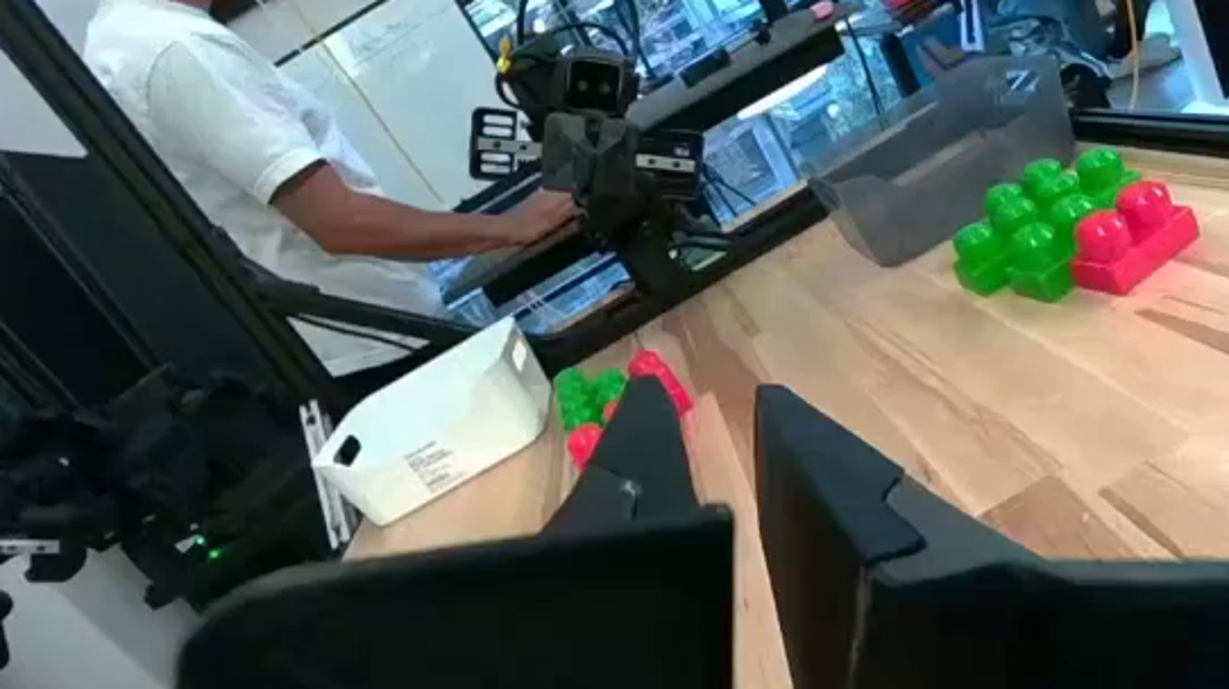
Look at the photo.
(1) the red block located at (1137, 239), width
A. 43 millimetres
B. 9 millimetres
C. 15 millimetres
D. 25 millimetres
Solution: A
